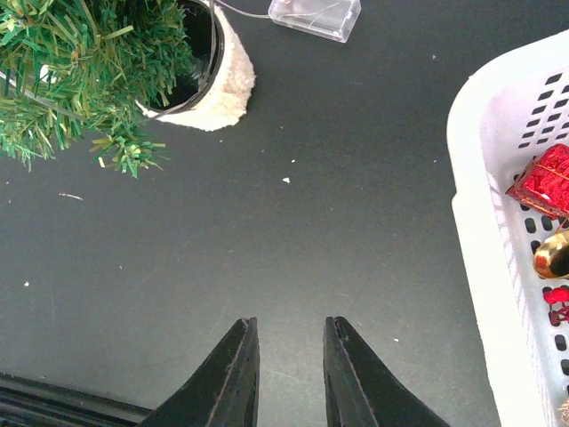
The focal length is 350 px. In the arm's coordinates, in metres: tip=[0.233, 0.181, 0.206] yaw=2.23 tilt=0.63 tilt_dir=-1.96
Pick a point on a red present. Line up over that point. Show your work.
Red present: at (540, 187)
Spot straight below the gripper: (373, 273)
Error right in the picture ≈ 0.105 m
Error up in the picture ≈ 0.058 m
Picture right, in the arm's axes = (cos(yaw), sin(yaw)) = (cos(2.23), sin(2.23)) = (-0.612, 0.790)
Picture up, in the arm's axes = (-sin(yaw), cos(yaw)) = (-0.790, -0.612)
Move = error right × picture right + error up × picture up = 0.105 × (-0.612, 0.790) + 0.058 × (-0.790, -0.612) = (-0.110, 0.047) m
Goal = tip + move = (0.233, 0.181) + (-0.110, 0.047) = (0.123, 0.228) m
Distance to move = √((-0.110)² + 0.047²) = 0.120 m
Lined up already (within 0.02 m)? 0.120 ≥ 0.02, so no
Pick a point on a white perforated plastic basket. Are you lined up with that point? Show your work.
White perforated plastic basket: at (510, 110)
Spot straight below the gripper: (373, 273)
Error right in the picture ≈ 0.083 m
Error up in the picture ≈ 0.095 m
Picture right, in the arm's axes = (cos(yaw), sin(yaw)) = (cos(2.23), sin(2.23)) = (-0.612, 0.790)
Picture up, in the arm's axes = (-sin(yaw), cos(yaw)) = (-0.790, -0.612)
Move = error right × picture right + error up × picture up = 0.083 × (-0.612, 0.790) + 0.095 × (-0.790, -0.612) = (-0.126, 0.007) m
Goal = tip + move = (0.233, 0.181) + (-0.126, 0.007) = (0.107, 0.188) m
Distance to move = √((-0.126)² + 0.007²) = 0.126 m
Lined up (within 0.02 m)? 0.126 ≥ 0.02, so no
